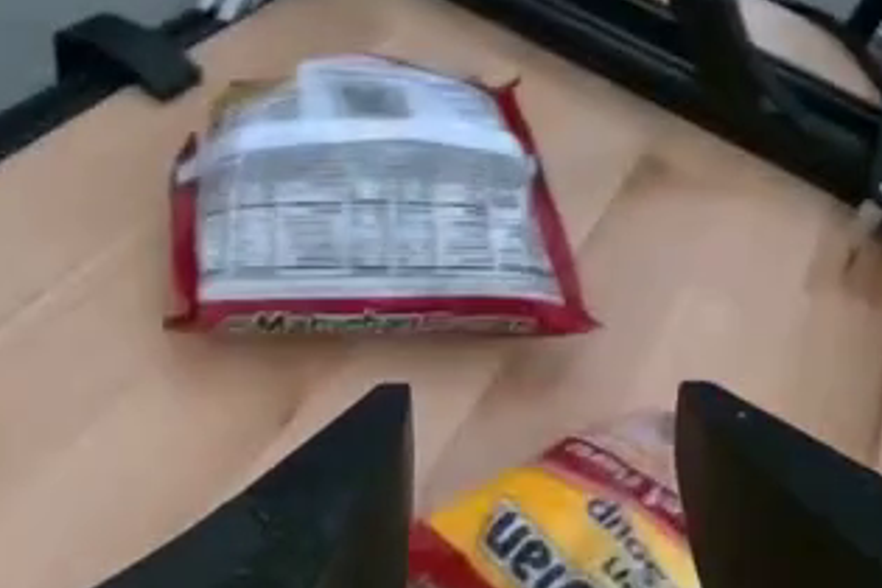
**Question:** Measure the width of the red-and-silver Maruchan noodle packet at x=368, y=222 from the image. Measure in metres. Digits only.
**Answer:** 0.134

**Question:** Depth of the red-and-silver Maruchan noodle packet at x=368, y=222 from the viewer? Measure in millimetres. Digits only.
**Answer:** 300

